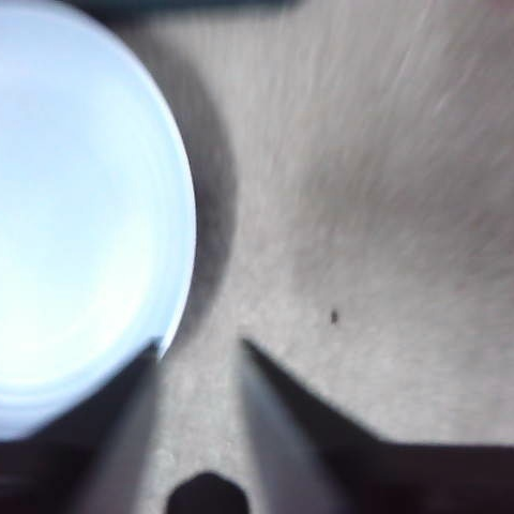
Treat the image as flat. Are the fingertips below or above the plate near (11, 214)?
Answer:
below
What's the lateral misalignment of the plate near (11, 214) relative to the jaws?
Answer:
left by 0.091 metres
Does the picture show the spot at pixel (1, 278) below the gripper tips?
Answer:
no
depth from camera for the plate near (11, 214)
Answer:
approximately 0.231 metres
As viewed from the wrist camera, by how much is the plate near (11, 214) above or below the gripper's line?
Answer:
up by 0.007 metres
